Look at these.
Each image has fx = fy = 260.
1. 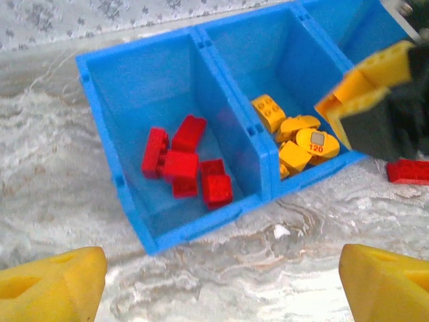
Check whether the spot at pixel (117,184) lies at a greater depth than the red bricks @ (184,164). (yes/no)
No.
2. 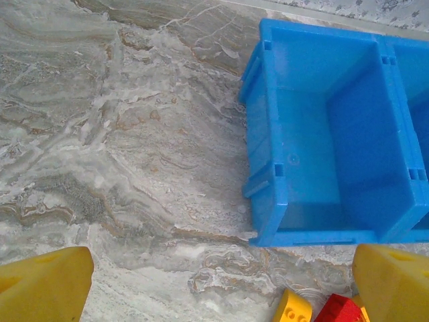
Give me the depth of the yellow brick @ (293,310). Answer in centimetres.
Approx. 29 centimeters.
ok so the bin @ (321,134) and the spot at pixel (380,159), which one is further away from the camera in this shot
The bin @ (321,134).
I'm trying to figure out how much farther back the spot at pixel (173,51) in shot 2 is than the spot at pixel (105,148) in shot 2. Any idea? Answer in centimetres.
Approx. 6 centimeters.
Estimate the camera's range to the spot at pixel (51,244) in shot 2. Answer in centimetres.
Approx. 28 centimeters.
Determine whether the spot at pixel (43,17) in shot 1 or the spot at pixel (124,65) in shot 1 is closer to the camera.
The spot at pixel (124,65) in shot 1.
